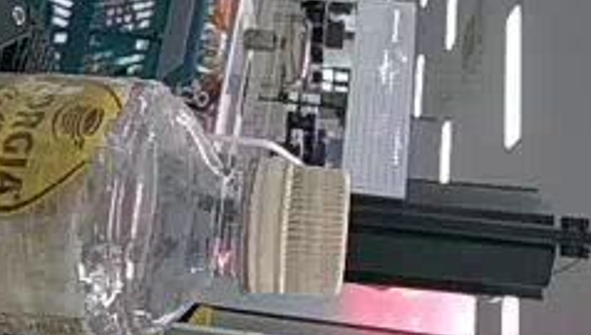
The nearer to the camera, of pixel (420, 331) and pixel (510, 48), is pixel (420, 331).
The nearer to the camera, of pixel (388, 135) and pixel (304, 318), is pixel (388, 135).
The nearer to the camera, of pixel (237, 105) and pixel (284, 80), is pixel (237, 105).
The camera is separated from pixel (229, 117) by 1.75 metres.
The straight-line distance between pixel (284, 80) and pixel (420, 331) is 6.43 metres.
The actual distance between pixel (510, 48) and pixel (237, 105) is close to 3.89 metres.
